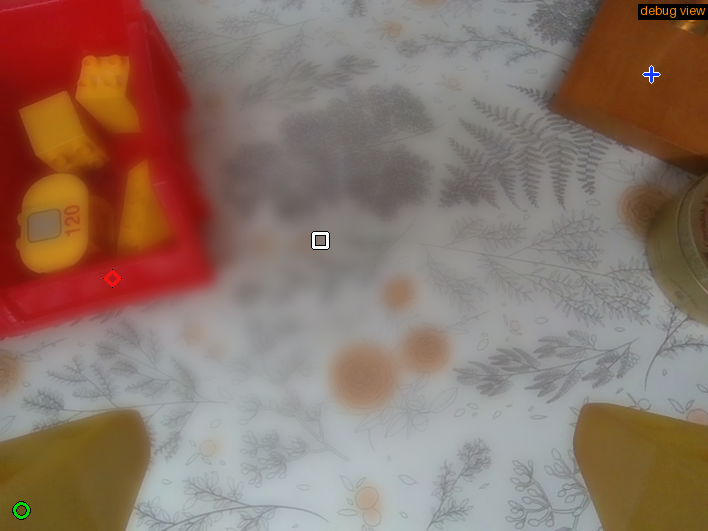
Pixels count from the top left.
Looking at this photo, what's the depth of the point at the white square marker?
About 11.1 inches

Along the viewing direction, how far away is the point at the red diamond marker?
About 9.2 inches

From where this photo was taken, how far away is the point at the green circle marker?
About 2.4 inches

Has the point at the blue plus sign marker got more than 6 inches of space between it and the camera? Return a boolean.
True

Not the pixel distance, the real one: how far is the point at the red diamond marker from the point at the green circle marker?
About 7.7 inches

